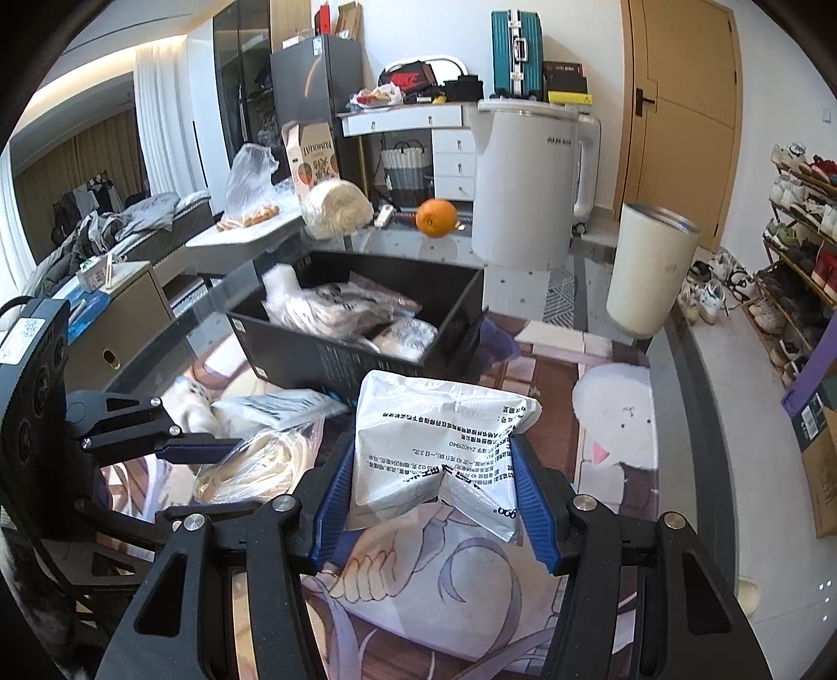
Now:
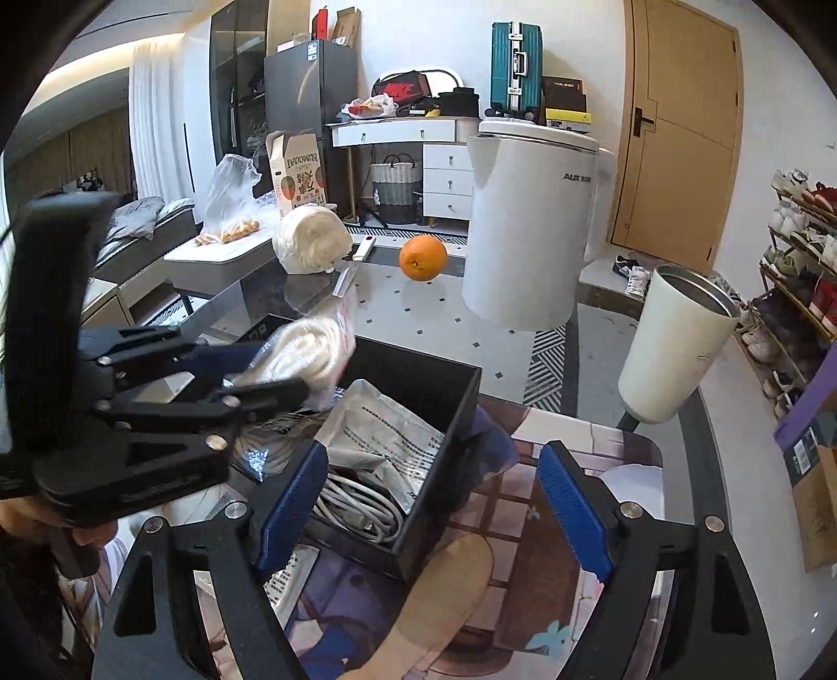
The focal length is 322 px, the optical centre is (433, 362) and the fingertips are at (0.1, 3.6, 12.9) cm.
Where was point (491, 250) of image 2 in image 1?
[493, 205]
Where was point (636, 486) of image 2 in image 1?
[623, 379]
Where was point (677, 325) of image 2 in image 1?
[648, 244]
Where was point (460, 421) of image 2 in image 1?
[465, 300]
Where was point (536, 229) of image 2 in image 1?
[529, 185]
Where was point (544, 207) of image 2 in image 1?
[534, 167]
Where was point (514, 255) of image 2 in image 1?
[512, 207]
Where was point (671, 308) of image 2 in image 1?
[639, 229]
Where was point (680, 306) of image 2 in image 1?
[646, 226]
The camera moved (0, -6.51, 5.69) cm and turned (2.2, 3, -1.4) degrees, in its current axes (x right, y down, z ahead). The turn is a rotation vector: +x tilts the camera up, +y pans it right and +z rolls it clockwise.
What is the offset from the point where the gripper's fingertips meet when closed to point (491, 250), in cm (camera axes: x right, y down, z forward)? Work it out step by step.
Same point in image 1: (493, 205)
Lens distortion: too large to triangulate
Estimated depth ≈ 32.0 cm
Right of the camera ≈ 6.0 cm
Down from the camera ≈ -11.7 cm
From the fingertips = (right, down, depth) − fingertips = (6.0, -11.7, 32.0) − (0.1, 3.6, 12.9) = (5.9, -15.3, 19.1) cm
If I closed now, would that point be between the fingertips? no
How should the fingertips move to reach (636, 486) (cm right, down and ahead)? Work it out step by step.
Same point in image 1: (623, 379)
Lens distortion: too large to triangulate
Estimated depth ≈ 19.5 cm
Right of the camera ≈ 15.3 cm
Down from the camera ≈ 9.4 cm
From the fingertips = (right, down, depth) − fingertips = (15.3, 9.4, 19.5) − (0.1, 3.6, 12.9) = (15.2, 5.8, 6.6) cm
If I closed now, would that point be between the fingertips? no
